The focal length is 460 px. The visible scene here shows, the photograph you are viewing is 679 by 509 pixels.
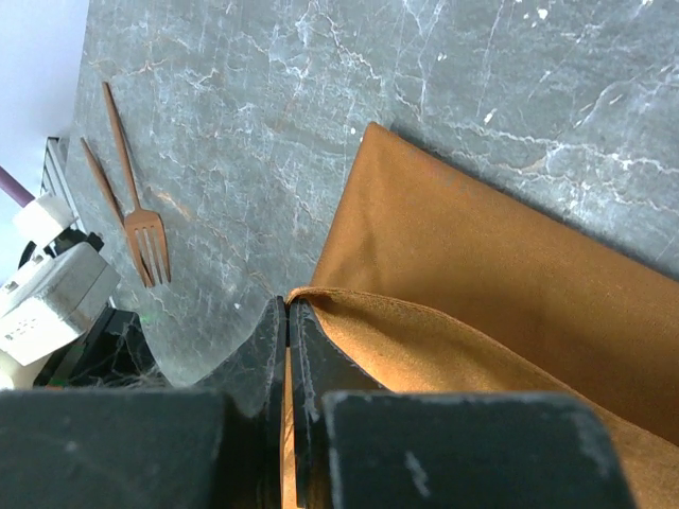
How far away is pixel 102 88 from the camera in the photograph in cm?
42.0

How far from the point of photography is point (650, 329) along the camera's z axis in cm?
12.7

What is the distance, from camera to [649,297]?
0.127 metres

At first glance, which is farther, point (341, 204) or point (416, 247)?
point (341, 204)

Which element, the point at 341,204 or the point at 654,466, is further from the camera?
the point at 341,204

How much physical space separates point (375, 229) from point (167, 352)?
24.1 centimetres

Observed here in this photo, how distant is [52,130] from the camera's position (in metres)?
0.577

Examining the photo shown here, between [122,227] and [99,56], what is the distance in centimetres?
17.2

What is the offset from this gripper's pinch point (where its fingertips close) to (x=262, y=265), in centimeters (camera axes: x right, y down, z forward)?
(-2.7, -1.1, 10.5)

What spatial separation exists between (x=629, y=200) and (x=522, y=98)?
0.044 meters

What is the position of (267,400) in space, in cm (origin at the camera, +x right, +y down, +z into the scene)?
(-1.1, 2.3, 7.0)

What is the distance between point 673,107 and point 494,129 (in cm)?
4.7

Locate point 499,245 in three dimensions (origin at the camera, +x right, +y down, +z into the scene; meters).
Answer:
(0.051, -0.003, 0.153)

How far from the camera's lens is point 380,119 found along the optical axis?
19.0cm

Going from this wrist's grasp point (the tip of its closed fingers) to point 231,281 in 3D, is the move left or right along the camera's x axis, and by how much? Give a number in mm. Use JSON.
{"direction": "left", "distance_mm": 50}

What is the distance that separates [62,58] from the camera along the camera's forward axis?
0.507 meters

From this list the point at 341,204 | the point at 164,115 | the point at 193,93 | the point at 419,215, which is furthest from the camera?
the point at 164,115

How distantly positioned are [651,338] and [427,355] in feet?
0.207

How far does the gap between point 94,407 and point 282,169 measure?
0.695 ft

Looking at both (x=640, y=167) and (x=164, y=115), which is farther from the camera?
(x=164, y=115)

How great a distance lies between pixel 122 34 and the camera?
1.233 feet

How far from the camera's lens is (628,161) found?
132mm

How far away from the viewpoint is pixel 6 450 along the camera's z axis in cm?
2.9

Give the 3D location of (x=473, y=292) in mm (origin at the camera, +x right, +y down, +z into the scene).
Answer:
(45, 13, 159)

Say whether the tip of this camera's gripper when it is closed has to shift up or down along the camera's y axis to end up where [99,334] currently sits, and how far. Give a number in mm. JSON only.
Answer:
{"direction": "down", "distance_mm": 24}

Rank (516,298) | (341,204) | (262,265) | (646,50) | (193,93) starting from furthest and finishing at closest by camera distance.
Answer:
(193,93) → (262,265) → (341,204) → (516,298) → (646,50)

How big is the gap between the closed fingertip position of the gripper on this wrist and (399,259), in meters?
0.051
